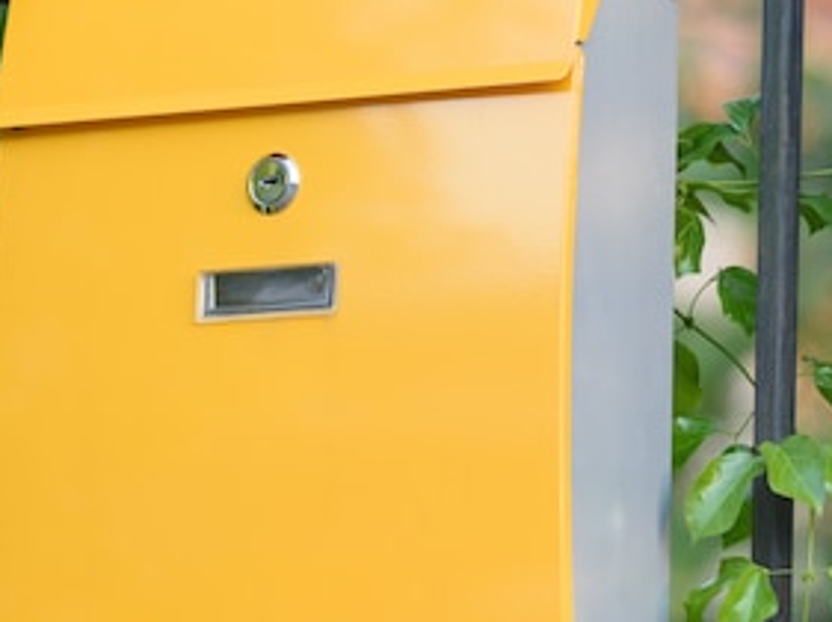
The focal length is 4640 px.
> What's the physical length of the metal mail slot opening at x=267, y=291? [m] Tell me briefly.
I'd say 0.06 m.
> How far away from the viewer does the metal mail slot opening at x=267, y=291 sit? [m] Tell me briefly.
Depth: 1.89 m.
